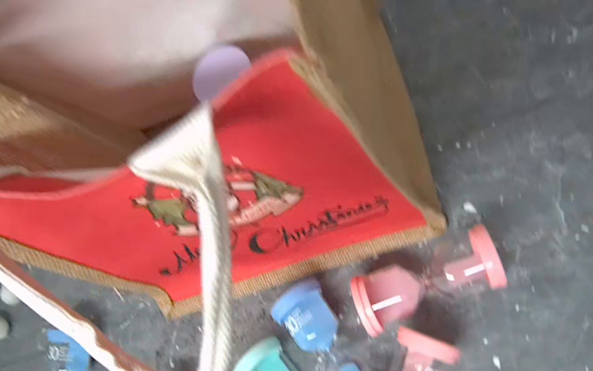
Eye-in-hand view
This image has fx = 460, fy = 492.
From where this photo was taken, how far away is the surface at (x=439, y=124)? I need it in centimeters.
Somewhere near 37.0 centimeters.
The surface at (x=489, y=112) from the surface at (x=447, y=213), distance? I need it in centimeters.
Best guess: 7.9 centimeters.
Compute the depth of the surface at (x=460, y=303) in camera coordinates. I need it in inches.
Maybe 13.0 inches.
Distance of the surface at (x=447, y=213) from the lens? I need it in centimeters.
Roughly 35.0 centimeters.
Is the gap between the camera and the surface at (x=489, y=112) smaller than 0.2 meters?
no
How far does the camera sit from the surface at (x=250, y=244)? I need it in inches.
I'd say 13.3 inches.
